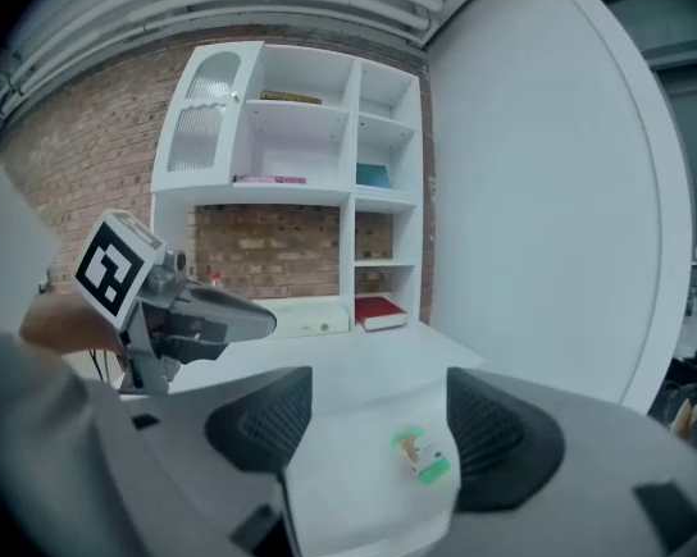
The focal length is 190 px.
### What distance separates the spot at (360, 279) from the camera? A rough figure will do.
About 1026 millimetres.

### Can you tell how far the spot at (463, 161) is from the camera? A rough figure will do.
About 783 millimetres.

### Which of the spot at (294, 170) and the spot at (423, 400) is at the greater distance from the camera?
The spot at (294, 170).

### I want to know how far the spot at (455, 402) is from the camera. A rough figure will do.
About 70 millimetres.

### Is the spot at (276, 200) or the spot at (212, 330) the nearer one?
The spot at (212, 330).

### how far between the spot at (455, 402) and the spot at (463, 161)
A rough figure will do.
About 1098 millimetres.

